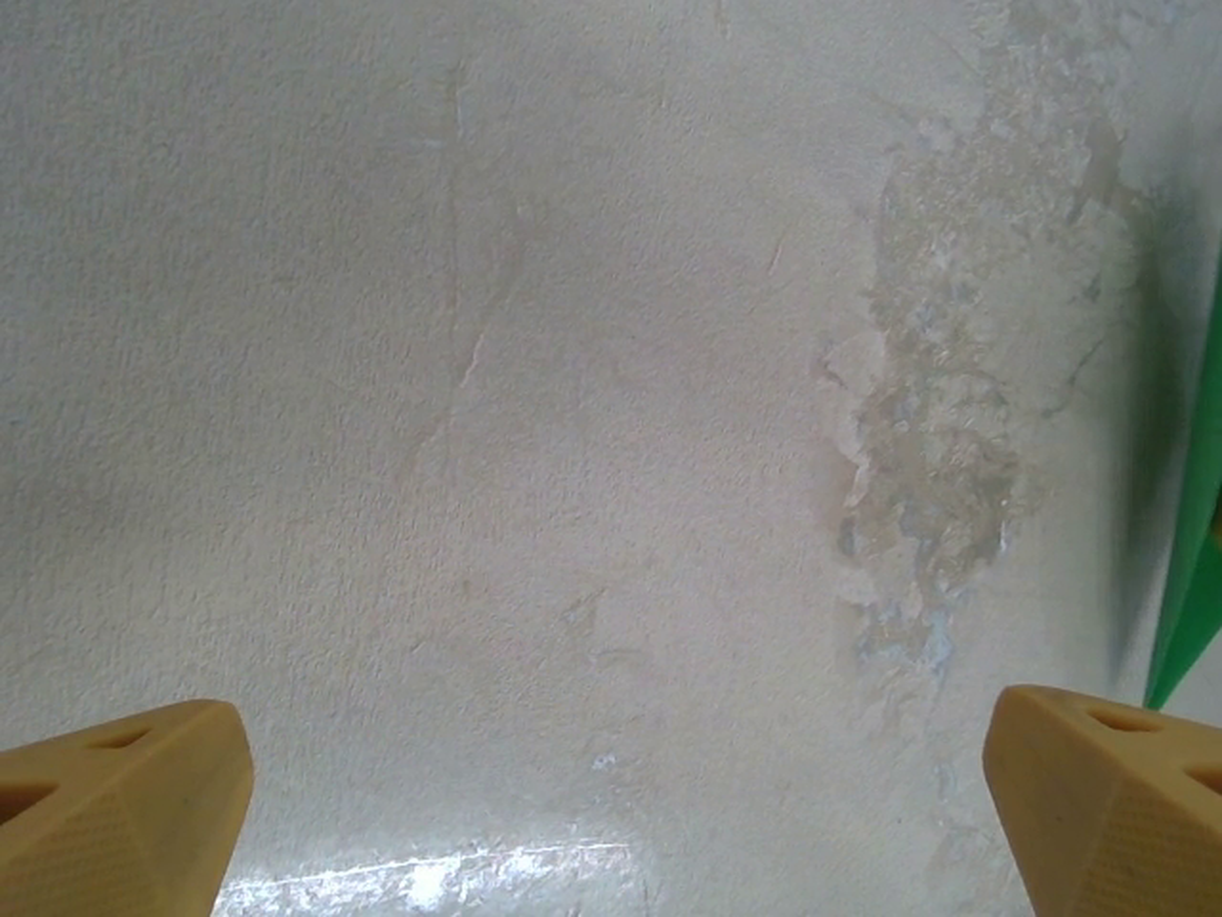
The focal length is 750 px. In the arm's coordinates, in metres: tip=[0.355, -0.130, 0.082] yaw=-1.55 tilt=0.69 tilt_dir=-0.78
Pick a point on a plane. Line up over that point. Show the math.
Plane: at (1196, 574)
Spot straight below the gripper: (444, 624)
Offset right in the picture: about 0.259 m
Offset up in the picture: about -0.005 m (measured in the arm's xy plane; from this camera angle, the point appears above the landing spot)
Picture right, in the arm's axes = (cos(yaw), sin(yaw)) = (cos(-1.55), sin(-1.55)) = (0.021, -1.000)
Picture up, in the arm's axes = (-sin(yaw), cos(yaw)) = (1.000, 0.021)
Move = offset right * picture right + offset up * picture up = 0.259 * (0.021, -1.000) + (-0.005) * (1.000, 0.021) = (0.000, -0.259) m
Target = tip + move = (0.355, -0.130) + (0.000, -0.259) = (0.355, -0.389) m
Length of the move = sqrt(0.000^2 + (-0.259)^2) = 0.259 m
Lined up already (within 0.02 m)? 0.259 >= 0.02, so no
